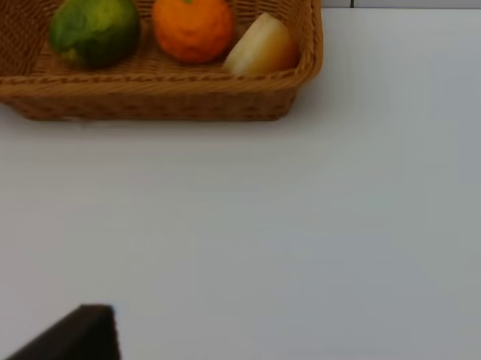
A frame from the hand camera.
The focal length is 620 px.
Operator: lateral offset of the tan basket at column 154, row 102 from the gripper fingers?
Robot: 14.3 cm left.
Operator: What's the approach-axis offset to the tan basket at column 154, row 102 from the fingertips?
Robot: 39.2 cm.
